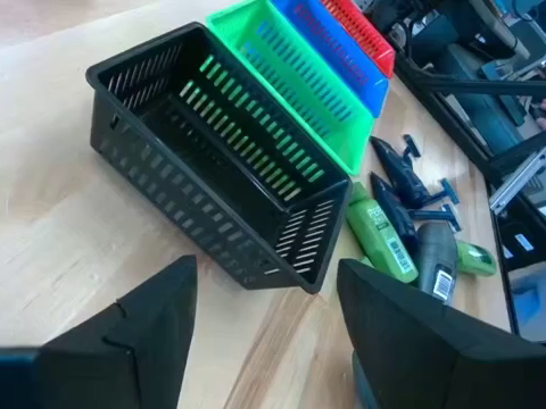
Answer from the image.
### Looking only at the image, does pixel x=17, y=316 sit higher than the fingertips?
no

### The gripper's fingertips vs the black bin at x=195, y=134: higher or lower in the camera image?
lower

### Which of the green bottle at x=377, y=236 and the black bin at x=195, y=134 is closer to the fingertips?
the black bin

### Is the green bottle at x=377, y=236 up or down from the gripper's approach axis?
down

